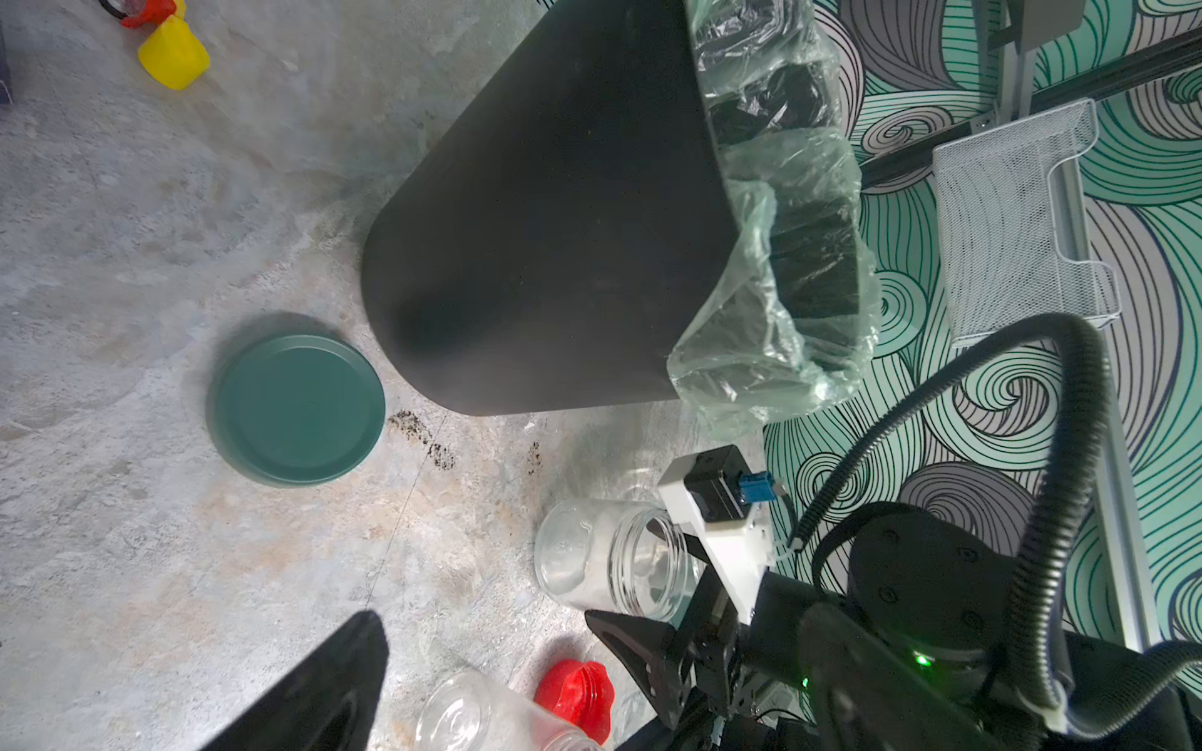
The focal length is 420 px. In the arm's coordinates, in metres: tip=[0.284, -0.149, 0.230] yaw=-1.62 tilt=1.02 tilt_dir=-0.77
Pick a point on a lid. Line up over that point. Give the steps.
Lid: at (298, 392)
Going straight down, the gripper lands at: (312, 539)
Offset right in the picture ≈ -0.021 m
Offset up in the picture ≈ 0.077 m
Picture right, in the arm's axes = (cos(yaw), sin(yaw)) = (cos(-1.62), sin(-1.62)) = (-0.049, -0.999)
Picture up, in the arm's axes = (-sin(yaw), cos(yaw)) = (0.999, -0.049)
Move = offset right × picture right + offset up × picture up = -0.021 × (-0.049, -0.999) + 0.077 × (0.999, -0.049) = (0.078, 0.017) m
Goal = tip + move = (0.284, -0.149) + (0.078, 0.017) = (0.362, -0.132) m
Distance to move = √(0.078² + 0.017²) = 0.080 m
Lined up before moving (within 0.02 m)? 0.080 ≥ 0.02, so no
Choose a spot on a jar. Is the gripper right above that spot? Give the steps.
Jar: at (611, 556)
Going straight down, the gripper lands at: (312, 539)
Offset right in the picture ≈ 0.165 m
Offset up in the picture ≈ -0.019 m
Picture right, in the arm's axes = (cos(yaw), sin(yaw)) = (cos(-1.62), sin(-1.62)) = (-0.049, -0.999)
Picture up, in the arm's axes = (-sin(yaw), cos(yaw)) = (0.999, -0.049)
Move = offset right × picture right + offset up × picture up = 0.165 × (-0.049, -0.999) + (-0.019) × (0.999, -0.049) = (-0.027, -0.164) m
Goal = tip + move = (0.284, -0.149) + (-0.027, -0.164) = (0.257, -0.313) m
Distance to move = √((-0.027)² + (-0.164)²) = 0.166 m
Lined up (within 0.02 m)? 0.166 ≥ 0.02, so no
